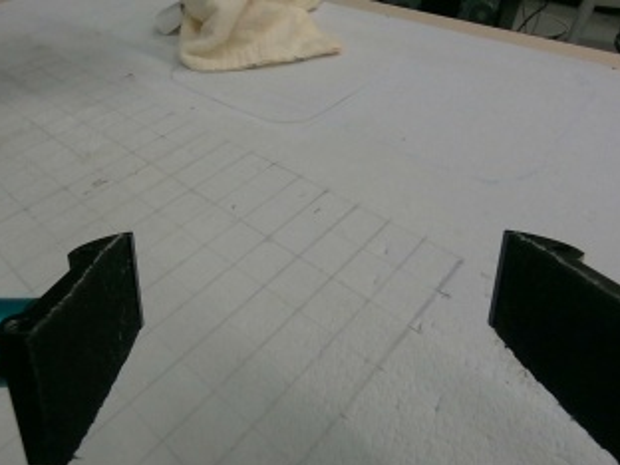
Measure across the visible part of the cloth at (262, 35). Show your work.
Actual size ≈ 13.4 cm
Edges: (179, 35), (328, 35)
Apparent size = 328 - 179 = 149 px
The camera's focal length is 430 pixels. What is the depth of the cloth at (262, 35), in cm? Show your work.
Distance from the camera = focal length × actual size / apparent size = 430 × 13.4 / 149 = 38.7 cm
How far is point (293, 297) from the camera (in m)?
0.19
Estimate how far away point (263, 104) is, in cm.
31.1
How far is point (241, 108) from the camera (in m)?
0.31
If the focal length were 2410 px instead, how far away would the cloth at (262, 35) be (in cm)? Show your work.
Distance from the camera = focal length × actual size / apparent size = 2410 × 13.4 / 149 = 216.7 cm
